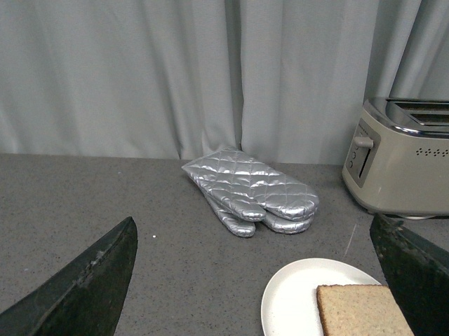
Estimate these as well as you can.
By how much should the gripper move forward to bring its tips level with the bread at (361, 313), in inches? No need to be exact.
5 in
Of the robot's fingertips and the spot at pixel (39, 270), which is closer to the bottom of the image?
the spot at pixel (39, 270)
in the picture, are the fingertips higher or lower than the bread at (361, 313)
higher
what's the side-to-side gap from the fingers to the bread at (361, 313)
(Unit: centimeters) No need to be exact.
17 cm right
